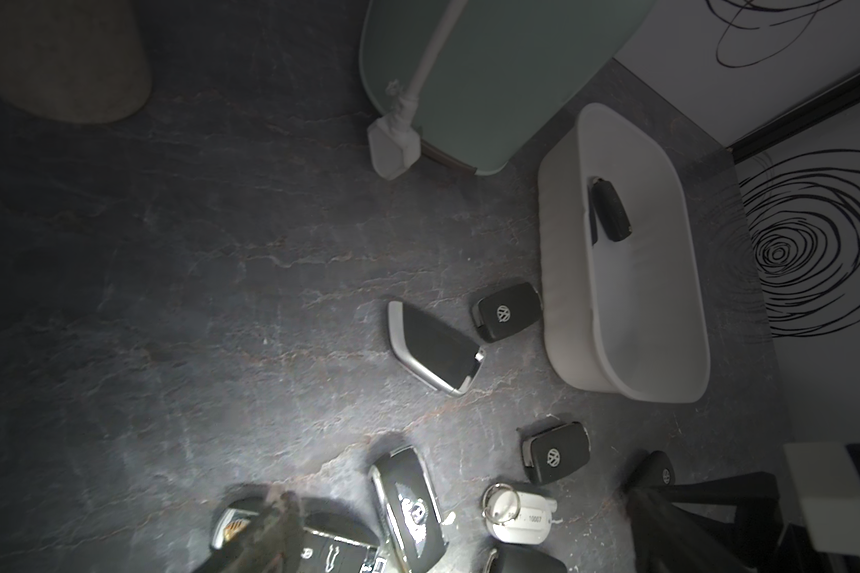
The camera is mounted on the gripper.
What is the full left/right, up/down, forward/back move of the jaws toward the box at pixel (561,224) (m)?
0.083 metres to the right, 0.017 metres up and 0.230 metres forward.
